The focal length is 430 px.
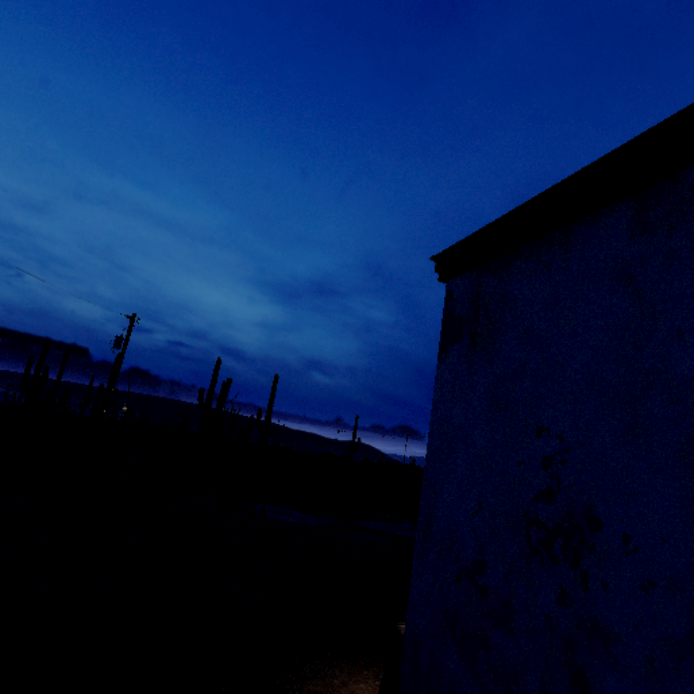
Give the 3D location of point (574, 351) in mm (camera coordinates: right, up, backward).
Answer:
(1270, -25, -2406)

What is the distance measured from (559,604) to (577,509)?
464mm

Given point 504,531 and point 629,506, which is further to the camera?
point 504,531

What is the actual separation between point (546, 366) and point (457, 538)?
130 centimetres

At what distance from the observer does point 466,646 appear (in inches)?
104

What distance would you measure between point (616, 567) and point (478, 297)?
6.43 ft

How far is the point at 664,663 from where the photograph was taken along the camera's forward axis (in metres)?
1.69

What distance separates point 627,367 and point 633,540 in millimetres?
776

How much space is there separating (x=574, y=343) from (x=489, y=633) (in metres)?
1.72

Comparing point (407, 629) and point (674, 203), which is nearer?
point (674, 203)

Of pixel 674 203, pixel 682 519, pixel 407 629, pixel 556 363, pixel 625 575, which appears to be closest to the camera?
pixel 682 519

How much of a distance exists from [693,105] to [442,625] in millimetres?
3238

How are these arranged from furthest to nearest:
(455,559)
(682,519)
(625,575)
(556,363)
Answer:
(455,559) → (556,363) → (625,575) → (682,519)

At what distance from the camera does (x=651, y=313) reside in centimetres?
205

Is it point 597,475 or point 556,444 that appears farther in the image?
point 556,444

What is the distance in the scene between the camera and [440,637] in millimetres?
2864

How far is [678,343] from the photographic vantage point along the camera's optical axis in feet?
6.26

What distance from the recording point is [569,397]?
7.78 ft

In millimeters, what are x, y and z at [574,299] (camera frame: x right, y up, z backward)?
(1316, 277, -2488)

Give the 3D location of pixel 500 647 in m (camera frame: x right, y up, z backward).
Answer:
(0.85, -1.65, -2.42)

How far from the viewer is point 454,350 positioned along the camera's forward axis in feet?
11.4

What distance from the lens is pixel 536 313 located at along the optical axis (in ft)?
8.97

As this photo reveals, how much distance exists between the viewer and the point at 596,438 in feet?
7.12
